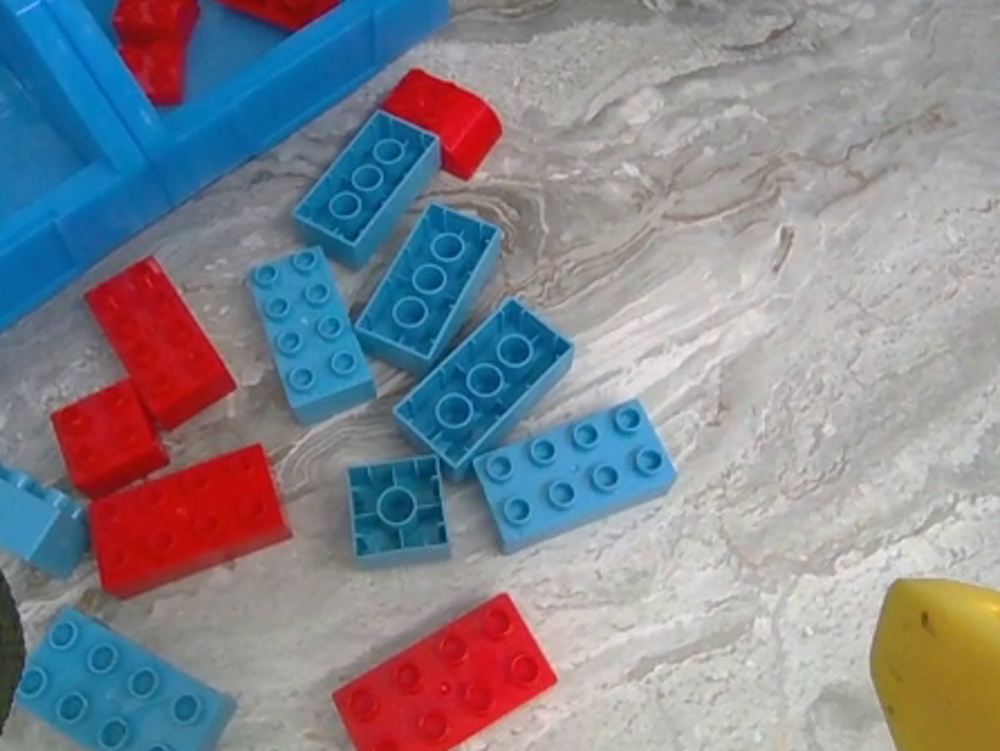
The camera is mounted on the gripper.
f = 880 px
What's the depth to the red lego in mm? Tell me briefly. Close to 270 millimeters.
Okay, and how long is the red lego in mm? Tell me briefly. My estimate is 63 millimeters.
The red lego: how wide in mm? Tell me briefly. Around 31 millimeters, I'd say.
